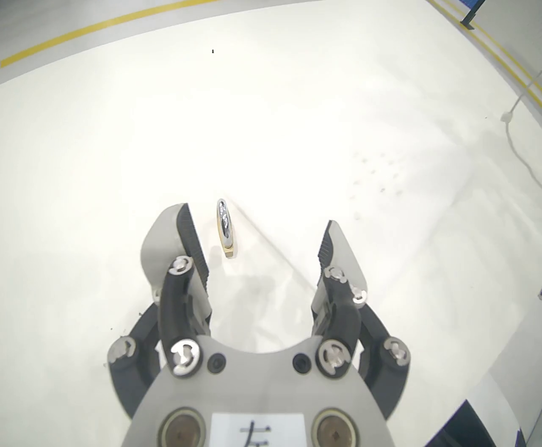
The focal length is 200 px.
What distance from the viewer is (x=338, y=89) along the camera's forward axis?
10.93 inches

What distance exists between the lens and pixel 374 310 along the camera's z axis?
0.681ft

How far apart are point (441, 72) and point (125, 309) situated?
59.1 cm

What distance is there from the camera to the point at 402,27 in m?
0.356

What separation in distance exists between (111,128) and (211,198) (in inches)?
5.48

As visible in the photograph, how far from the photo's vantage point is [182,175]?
0.214 m

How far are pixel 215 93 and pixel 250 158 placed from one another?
3.92 inches

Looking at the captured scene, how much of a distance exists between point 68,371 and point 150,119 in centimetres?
25.8

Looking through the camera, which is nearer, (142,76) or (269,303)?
(269,303)

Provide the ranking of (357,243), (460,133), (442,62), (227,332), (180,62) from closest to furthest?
(227,332)
(357,243)
(180,62)
(460,133)
(442,62)

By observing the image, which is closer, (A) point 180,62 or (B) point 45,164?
(B) point 45,164

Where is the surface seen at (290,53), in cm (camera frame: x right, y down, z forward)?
(3.9, -24.7, 28.3)

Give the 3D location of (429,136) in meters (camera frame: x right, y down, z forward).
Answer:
(0.240, -0.127, 0.280)

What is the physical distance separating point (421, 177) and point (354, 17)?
327 mm

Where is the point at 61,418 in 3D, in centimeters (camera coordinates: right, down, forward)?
(-17.3, 16.6, 14.7)

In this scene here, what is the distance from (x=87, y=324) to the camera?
16.9 cm

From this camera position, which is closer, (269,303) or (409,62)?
(269,303)

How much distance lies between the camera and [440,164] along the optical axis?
269 mm

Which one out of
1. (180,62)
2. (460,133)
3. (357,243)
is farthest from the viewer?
(460,133)

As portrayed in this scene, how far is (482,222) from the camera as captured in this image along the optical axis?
256mm

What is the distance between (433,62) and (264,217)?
1.455 feet

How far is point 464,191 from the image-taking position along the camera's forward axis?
0.264m

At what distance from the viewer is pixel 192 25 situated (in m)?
0.270
